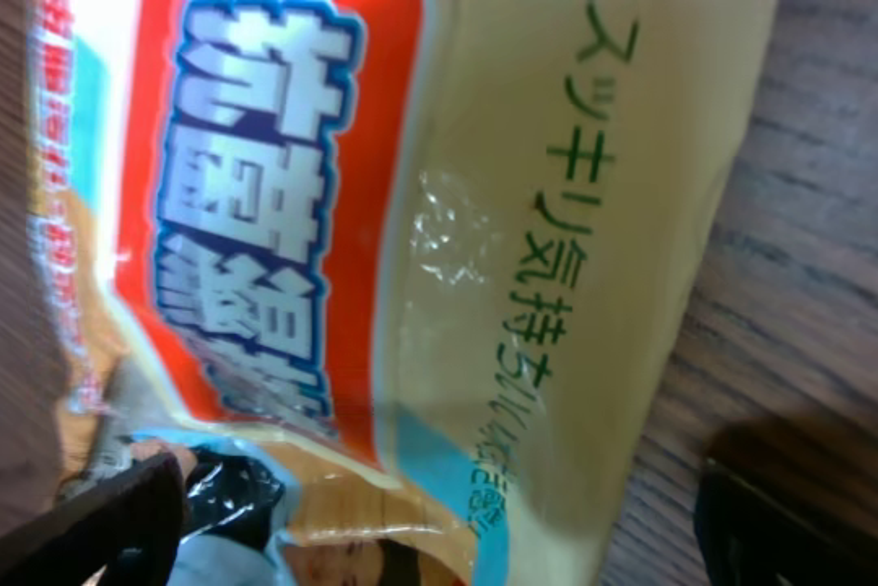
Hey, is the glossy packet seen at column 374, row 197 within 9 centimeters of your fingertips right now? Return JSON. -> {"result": true}
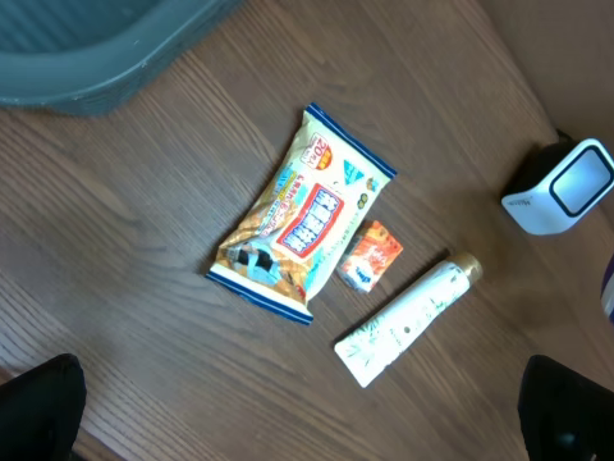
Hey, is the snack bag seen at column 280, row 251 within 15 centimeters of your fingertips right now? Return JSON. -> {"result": false}
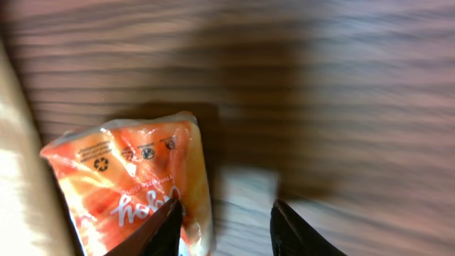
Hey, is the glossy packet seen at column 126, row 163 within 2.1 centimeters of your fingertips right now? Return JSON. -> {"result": false}
